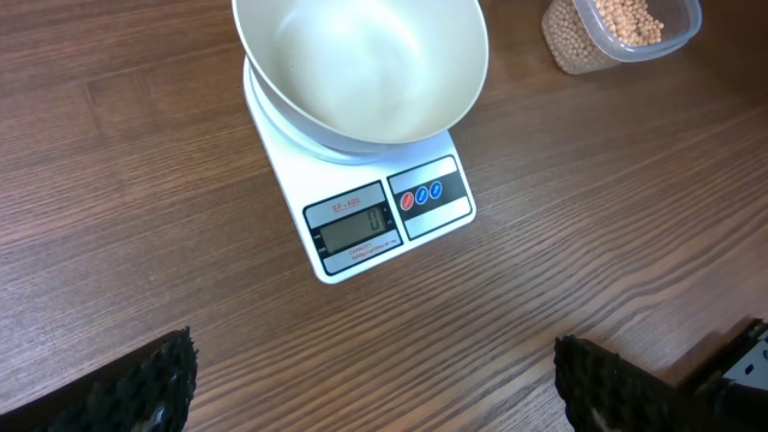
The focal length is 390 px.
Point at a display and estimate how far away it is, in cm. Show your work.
Position in the image: (364, 223)
Endpoints: (325, 241), (382, 217)
Apparent size = sqrt((382 - 325)^2 + (241 - 217)^2) = 62 px
Actual size ≈ 4.9 cm
Distance = focal length * actual size / apparent size = 390 * 4.9 / 62 = 30.8 cm
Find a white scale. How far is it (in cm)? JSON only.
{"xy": [375, 203], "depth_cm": 30.9}
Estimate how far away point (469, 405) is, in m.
0.33
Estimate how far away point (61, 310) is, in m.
0.25
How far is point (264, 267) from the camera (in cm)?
29.2
